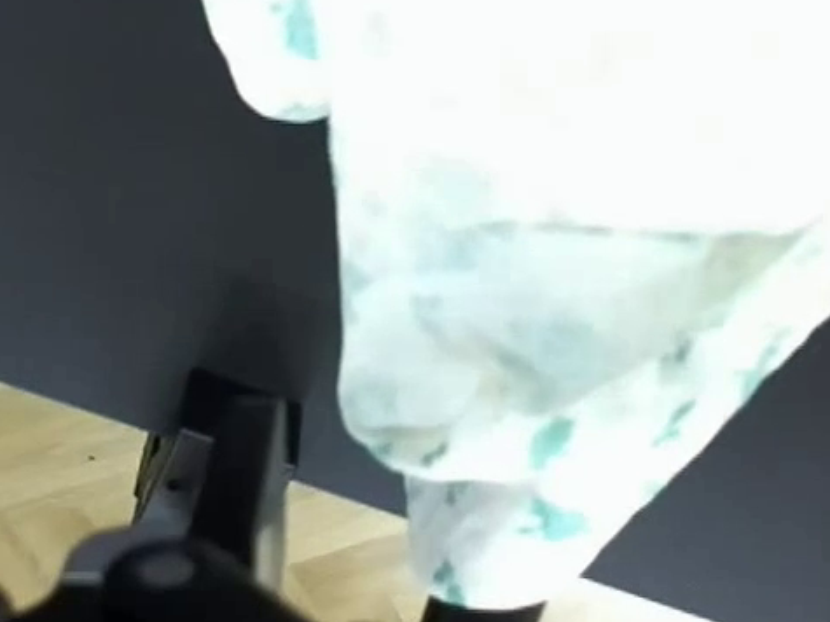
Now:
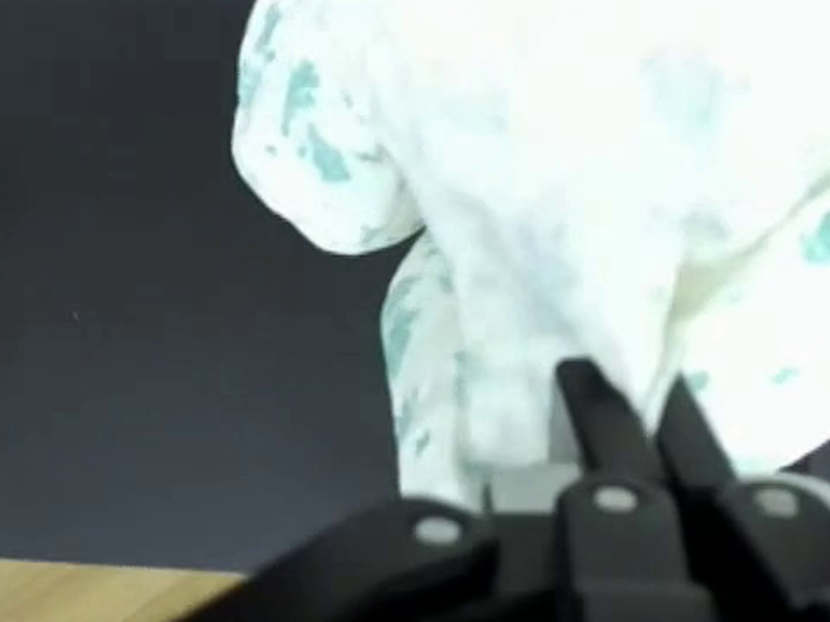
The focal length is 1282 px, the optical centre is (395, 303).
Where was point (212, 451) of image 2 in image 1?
out of view
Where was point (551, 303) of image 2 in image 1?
moved
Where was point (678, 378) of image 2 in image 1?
moved
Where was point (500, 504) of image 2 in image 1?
moved
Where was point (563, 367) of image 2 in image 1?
moved
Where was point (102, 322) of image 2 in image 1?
out of view
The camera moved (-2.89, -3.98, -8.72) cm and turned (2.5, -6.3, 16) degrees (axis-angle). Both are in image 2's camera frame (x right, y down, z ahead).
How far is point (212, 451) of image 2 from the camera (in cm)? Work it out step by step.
Same point in image 1: out of view, so can't triangulate
Estimated depth ≈ 53.6 cm
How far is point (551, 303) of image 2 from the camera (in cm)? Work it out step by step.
Same point in image 1: it moved, so can't triangulate
Estimated depth ≈ 16.5 cm
